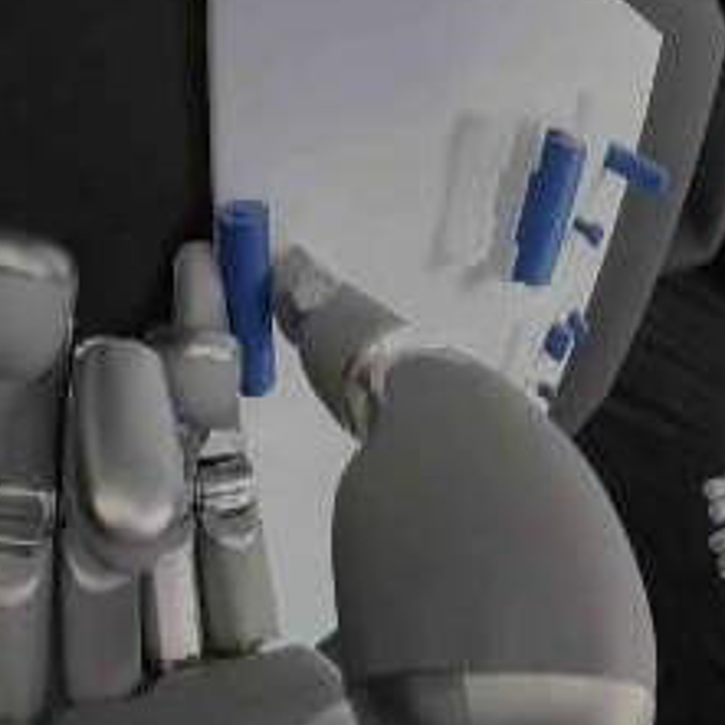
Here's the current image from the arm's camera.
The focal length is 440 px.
camera to pixel (8, 667) longer than camera to the small blue peg at (250, 290)?
Answer: No
What depth would a depth sensor at the camera report for pixel (529, 273)? Tell me briefly.
Answer: Depth: 21.3 cm.
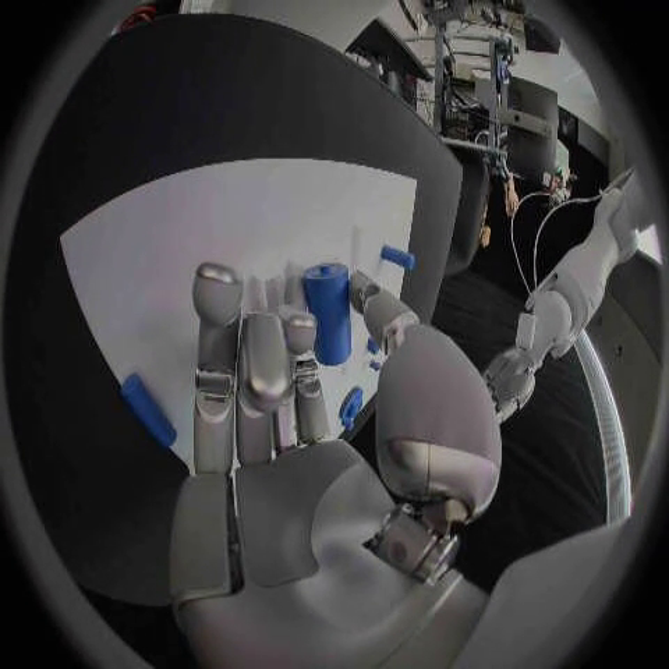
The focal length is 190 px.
camera to the board at (166, 236) longer than camera to pixel (180, 328)?
Answer: No
What depth would a depth sensor at the camera report for the small blue peg at (396, 255)? Tell me briefly.
Answer: Depth: 21.3 cm.
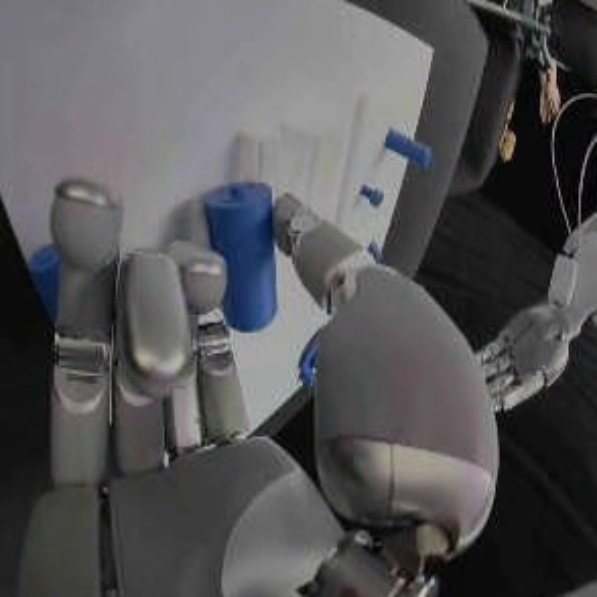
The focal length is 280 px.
camera to pixel (307, 90) longer than camera to pixel (94, 472)?
Answer: Yes
What depth would a depth sensor at the camera report for the blue cylinder at (240, 254)? Tell me briefly.
Answer: Depth: 13.0 cm.
